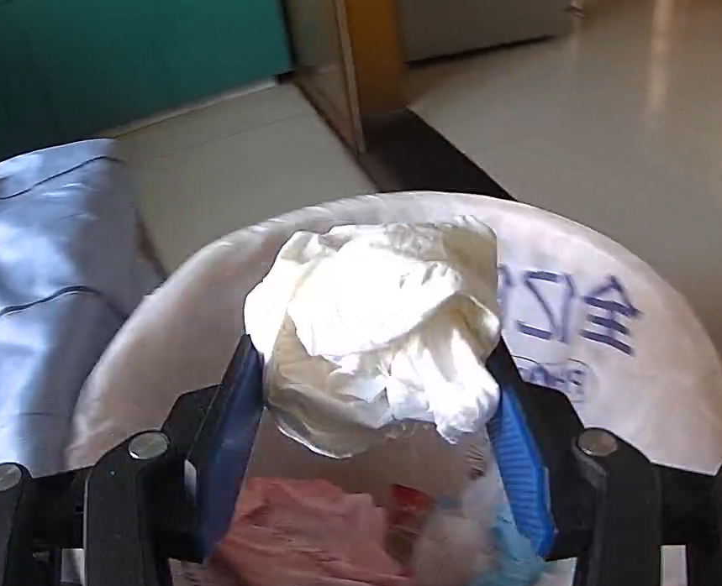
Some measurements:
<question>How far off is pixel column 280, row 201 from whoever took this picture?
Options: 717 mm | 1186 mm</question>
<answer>1186 mm</answer>
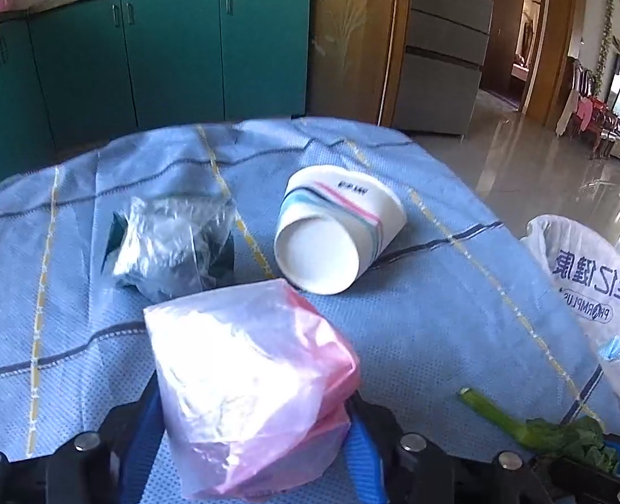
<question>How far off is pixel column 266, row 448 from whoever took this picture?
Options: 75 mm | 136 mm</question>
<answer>75 mm</answer>
